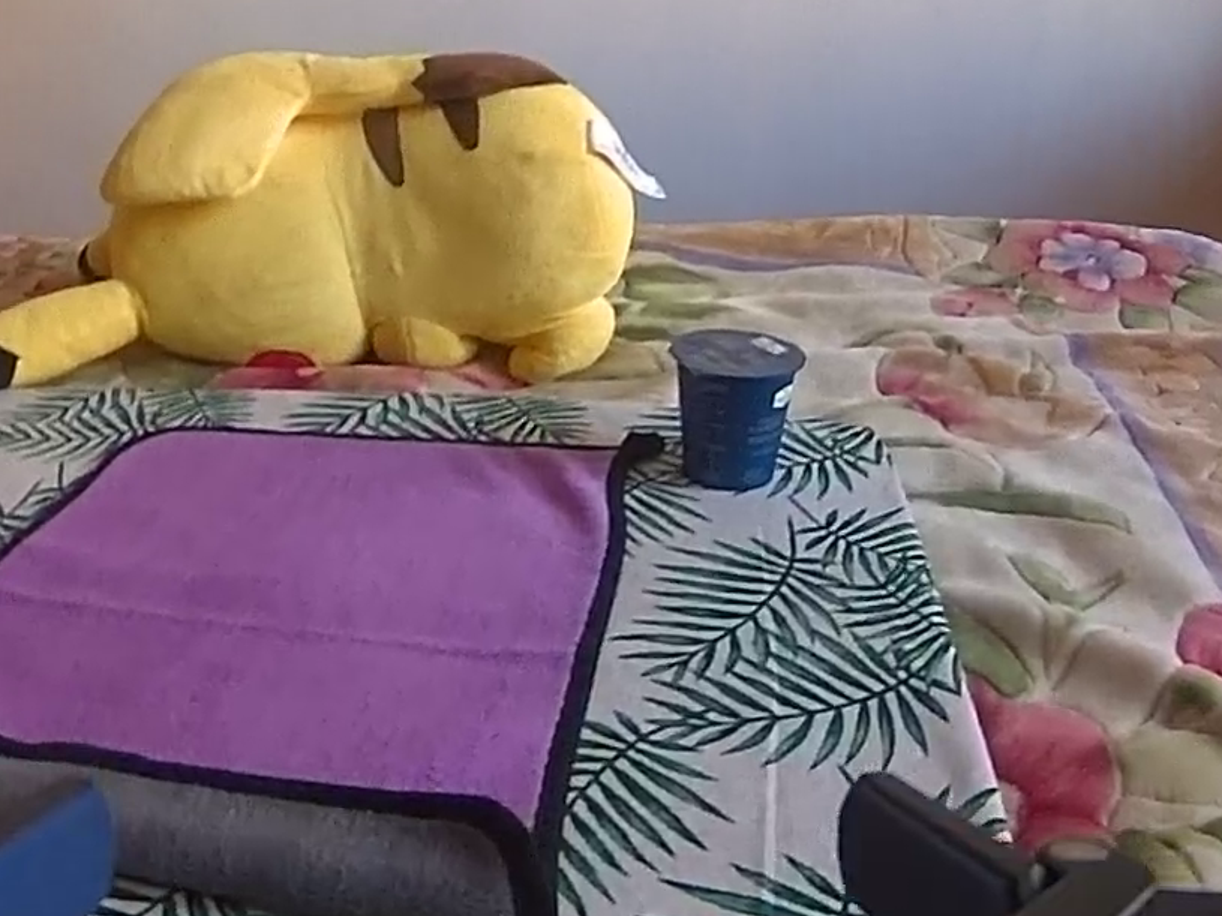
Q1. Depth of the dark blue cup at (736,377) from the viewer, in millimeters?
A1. The camera is 509 mm from the dark blue cup at (736,377).

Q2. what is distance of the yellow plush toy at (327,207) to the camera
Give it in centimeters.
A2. Roughly 72.1 cm.

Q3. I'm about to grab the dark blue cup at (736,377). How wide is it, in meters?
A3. Roughly 0.052 m.

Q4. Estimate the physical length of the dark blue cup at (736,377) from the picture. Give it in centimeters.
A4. I'd guess 7.8 cm.

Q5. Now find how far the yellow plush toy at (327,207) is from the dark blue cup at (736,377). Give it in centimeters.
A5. Straight line: 34.0 cm.

